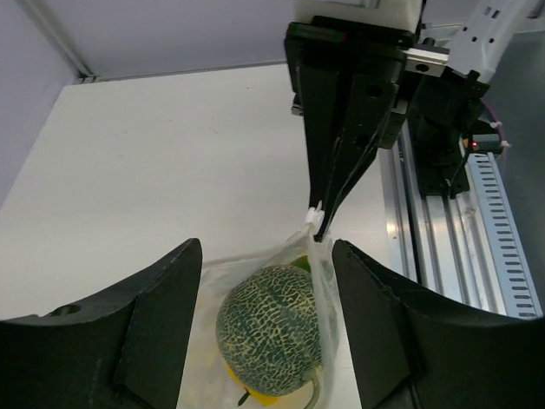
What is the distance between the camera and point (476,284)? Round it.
About 0.44 m.
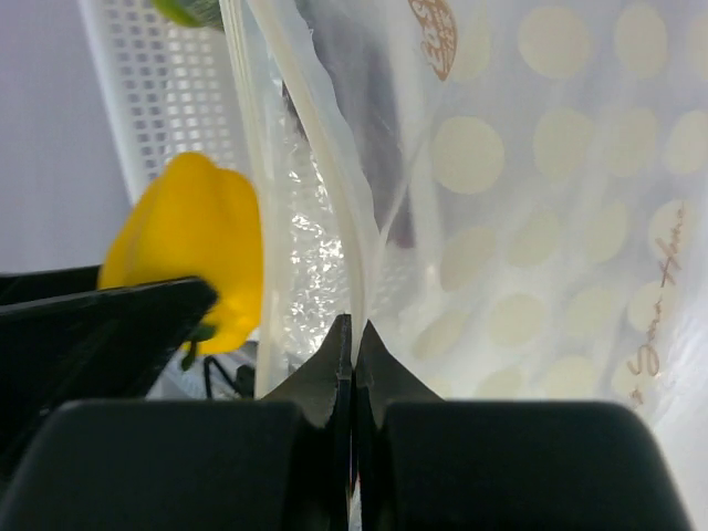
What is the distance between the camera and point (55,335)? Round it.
About 0.14 m.
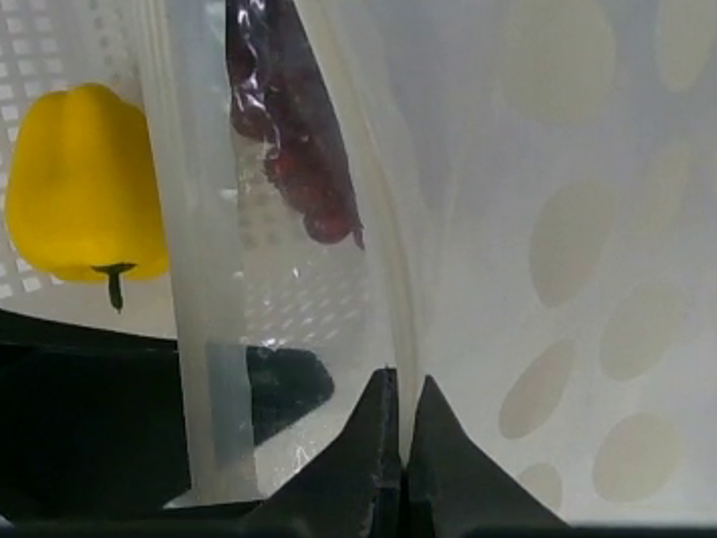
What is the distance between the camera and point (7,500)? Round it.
About 0.17 m.
